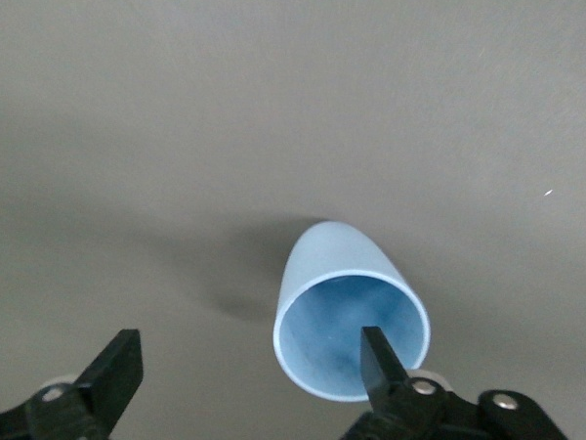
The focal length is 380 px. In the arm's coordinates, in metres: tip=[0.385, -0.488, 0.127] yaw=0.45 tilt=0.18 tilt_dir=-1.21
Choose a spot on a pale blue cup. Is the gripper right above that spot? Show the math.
Pale blue cup: at (322, 269)
Where the gripper would land: (265, 245)
Error right in the image: about 0.035 m
Error up in the image: about 0.023 m, ignoring height (the point only appears below the landing spot because of the viewpoint)
Image right, in the arm's axes = (cos(yaw), sin(yaw)) = (cos(0.45), sin(0.45)) = (0.900, 0.435)
Image up, in the arm's axes = (-sin(yaw), cos(yaw)) = (-0.435, 0.900)
Move = error right * image right + error up * image up = 0.035 * (0.900, 0.435) + 0.023 * (-0.435, 0.900) = (0.021, 0.036) m
Goal = tip + move = (0.385, -0.488) + (0.021, 0.036) = (0.406, -0.452) m
Distance to move = sqrt(0.021^2 + 0.036^2) = 0.042 m
Lined up (within 0.02 m)? 0.042 >= 0.02, so no
